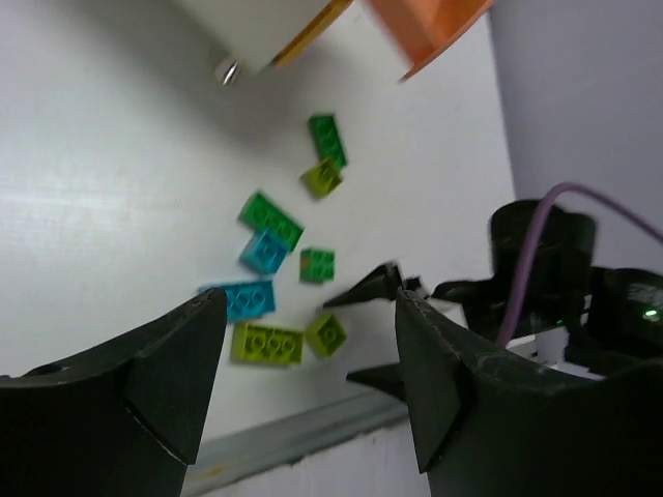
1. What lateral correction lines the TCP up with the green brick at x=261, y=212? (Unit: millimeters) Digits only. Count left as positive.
57
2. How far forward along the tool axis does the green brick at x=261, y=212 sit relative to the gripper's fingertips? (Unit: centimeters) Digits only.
19.9
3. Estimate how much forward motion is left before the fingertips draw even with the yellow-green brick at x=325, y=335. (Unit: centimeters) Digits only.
11.2
